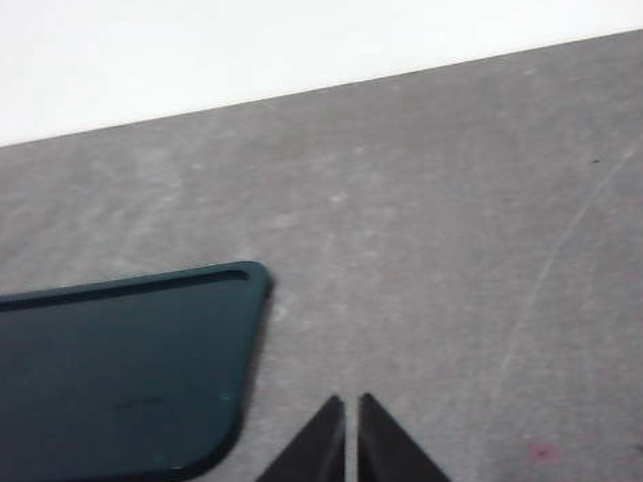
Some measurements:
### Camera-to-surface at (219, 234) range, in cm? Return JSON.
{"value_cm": 45.8}

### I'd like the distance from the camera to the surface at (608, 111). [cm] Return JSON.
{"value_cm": 49.6}

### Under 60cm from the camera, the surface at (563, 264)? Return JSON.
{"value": true}

